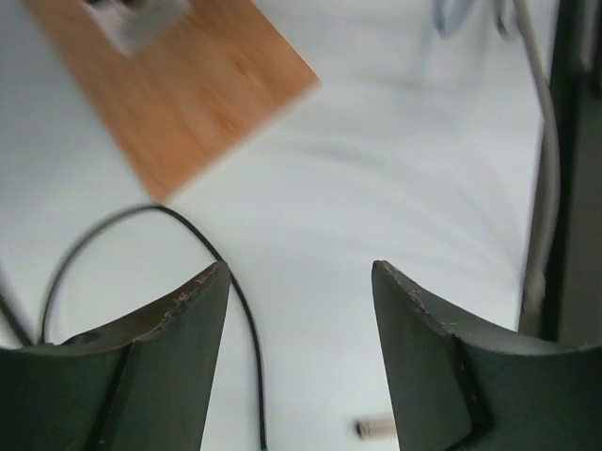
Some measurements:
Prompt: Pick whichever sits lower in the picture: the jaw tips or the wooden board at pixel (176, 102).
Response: The jaw tips

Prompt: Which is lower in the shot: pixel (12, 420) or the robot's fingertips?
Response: Pixel (12, 420)

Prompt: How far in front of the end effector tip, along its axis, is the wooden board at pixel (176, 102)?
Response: 28.2cm

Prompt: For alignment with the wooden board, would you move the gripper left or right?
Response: Left

